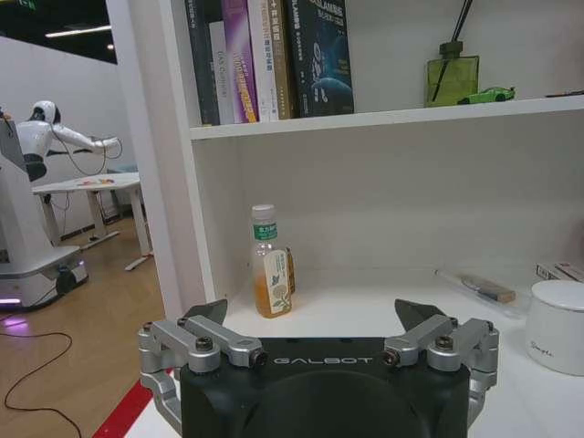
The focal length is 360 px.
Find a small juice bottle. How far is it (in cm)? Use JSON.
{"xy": [268, 257], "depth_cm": 60.7}
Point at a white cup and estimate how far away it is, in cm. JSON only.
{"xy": [554, 330], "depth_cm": 44.3}
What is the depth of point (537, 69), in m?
0.662
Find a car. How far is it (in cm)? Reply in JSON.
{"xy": [495, 93], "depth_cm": 50.6}
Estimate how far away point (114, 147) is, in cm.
280.7
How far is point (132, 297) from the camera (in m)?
2.495
